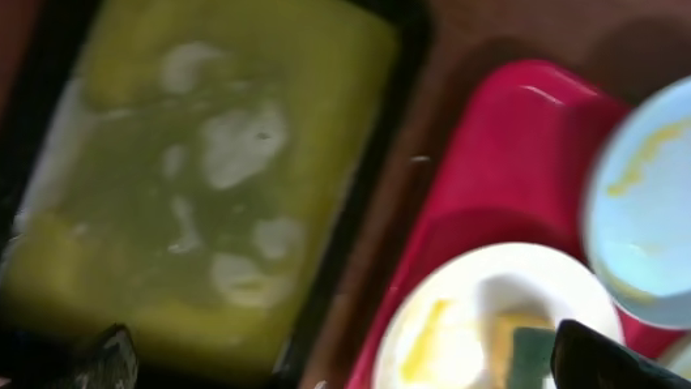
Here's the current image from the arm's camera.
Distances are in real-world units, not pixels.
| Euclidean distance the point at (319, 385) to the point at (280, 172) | 14.5 centimetres |
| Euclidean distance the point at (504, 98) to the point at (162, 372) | 28.9 centimetres |
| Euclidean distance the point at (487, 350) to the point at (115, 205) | 26.7 centimetres |
